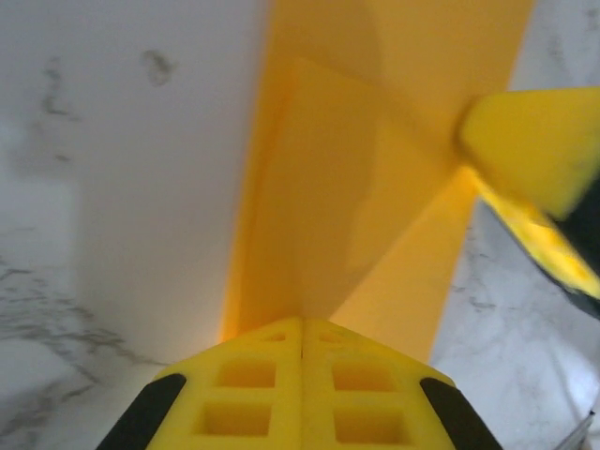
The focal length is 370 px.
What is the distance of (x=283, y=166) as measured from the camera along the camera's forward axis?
79mm

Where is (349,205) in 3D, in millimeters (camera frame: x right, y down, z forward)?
(13, -5, 94)

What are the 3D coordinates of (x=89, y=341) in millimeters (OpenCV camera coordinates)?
(-37, 21, 65)

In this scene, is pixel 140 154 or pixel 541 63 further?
pixel 541 63

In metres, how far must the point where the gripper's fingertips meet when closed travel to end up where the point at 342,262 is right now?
0.022

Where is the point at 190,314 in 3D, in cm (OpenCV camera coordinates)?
(-2.2, 1.9, 7.6)

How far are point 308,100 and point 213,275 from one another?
4.2 centimetres

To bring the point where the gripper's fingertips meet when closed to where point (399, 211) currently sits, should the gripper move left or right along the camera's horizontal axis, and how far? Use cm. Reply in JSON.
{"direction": "right", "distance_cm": 2.9}

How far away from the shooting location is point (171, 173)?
0.214 ft

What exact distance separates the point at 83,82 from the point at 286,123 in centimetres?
3.7

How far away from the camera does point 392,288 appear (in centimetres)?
11.8

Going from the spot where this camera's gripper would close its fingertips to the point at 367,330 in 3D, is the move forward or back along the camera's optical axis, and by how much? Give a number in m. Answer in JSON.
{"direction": "forward", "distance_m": 0.020}

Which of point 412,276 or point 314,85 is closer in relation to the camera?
point 314,85

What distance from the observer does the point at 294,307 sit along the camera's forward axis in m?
0.093

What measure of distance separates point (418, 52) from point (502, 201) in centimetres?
5.2

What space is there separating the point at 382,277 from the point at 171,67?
82 millimetres

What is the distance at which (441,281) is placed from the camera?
0.136m

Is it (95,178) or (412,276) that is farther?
(412,276)

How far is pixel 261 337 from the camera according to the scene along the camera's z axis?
0.258 feet

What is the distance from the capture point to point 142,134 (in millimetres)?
60

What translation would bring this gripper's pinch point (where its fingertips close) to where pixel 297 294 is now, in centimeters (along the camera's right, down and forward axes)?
(-0.1, -1.2, -0.3)

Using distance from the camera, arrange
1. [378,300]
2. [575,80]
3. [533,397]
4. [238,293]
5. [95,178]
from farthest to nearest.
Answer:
1. [533,397]
2. [575,80]
3. [378,300]
4. [238,293]
5. [95,178]

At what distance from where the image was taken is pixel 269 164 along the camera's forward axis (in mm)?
77

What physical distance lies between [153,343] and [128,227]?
0.082 ft

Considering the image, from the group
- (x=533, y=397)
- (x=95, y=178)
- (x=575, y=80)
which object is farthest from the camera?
(x=533, y=397)

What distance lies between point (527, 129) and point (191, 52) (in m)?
0.085

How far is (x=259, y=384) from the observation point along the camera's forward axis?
7.3 centimetres
